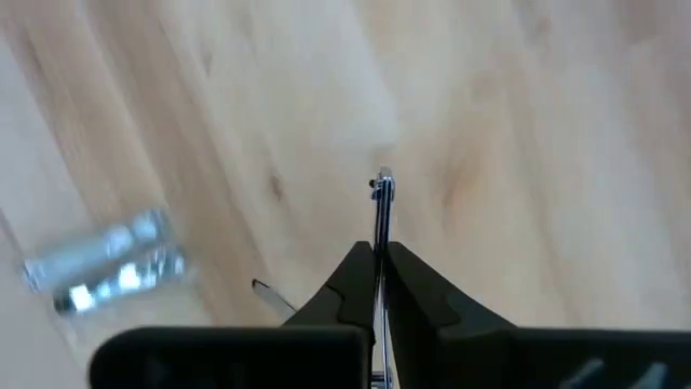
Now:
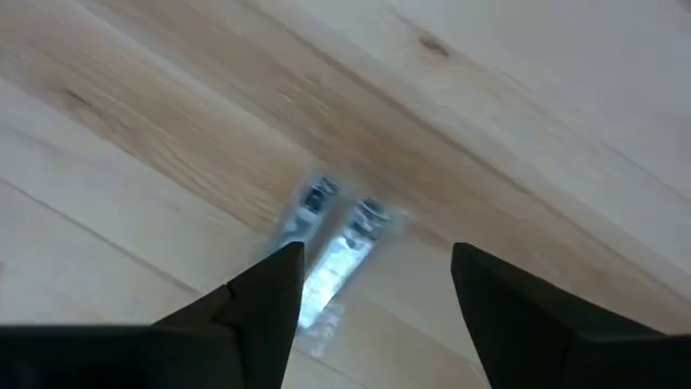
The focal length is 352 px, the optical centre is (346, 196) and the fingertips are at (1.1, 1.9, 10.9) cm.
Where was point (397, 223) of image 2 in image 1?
[187, 276]
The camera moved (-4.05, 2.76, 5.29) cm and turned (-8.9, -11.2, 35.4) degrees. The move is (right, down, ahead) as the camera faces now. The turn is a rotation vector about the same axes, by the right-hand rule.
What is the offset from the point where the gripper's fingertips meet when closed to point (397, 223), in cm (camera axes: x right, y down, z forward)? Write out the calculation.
Match in image 1: (187, 276)
Lens distortion: small
Corrected for the turn = (187, 276) rotated by (8.9, 11.2, -35.4) degrees = (316, 271)
Disparity in x = 316 − 397 = -81 px
Pixels from centre = 316 − 346 = -30 px
Depth = (focal length × move right − pixels from centre × move ahead) ÷ disparity = (352 × (-4.05) − (-30) × 5.29) ÷ (-81) = (-1425.6 − (-158.7)) ÷ (-81) = -1266.9 ÷ (-81) = 15.6 cm
Right of the camera = (x − centre x) × depth ÷ focal length = (397 − 346) × 15.6 ÷ 352 = 2.3 cm
Down from the camera = (y − centre y) × depth ÷ focal length = (223 − 196) × 15.6 ÷ 352 = 1.2 cm
From the fingertips = (right, down, depth) − fingertips = (2.3, 1.2, 15.6) − (1.1, 1.9, 10.9) = (1.2, -0.7, 4.7) cm
Would closing now pinch that exact spot? no
